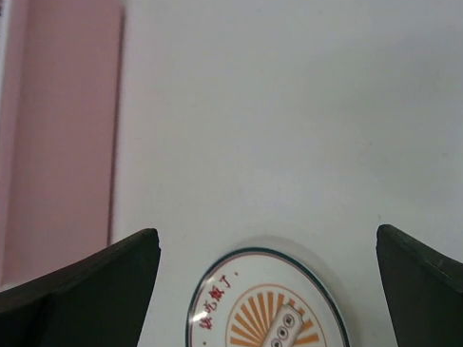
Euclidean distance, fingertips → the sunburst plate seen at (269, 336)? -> 21.4 cm
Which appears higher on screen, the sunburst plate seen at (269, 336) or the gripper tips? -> the gripper tips
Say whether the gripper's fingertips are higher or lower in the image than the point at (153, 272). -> higher
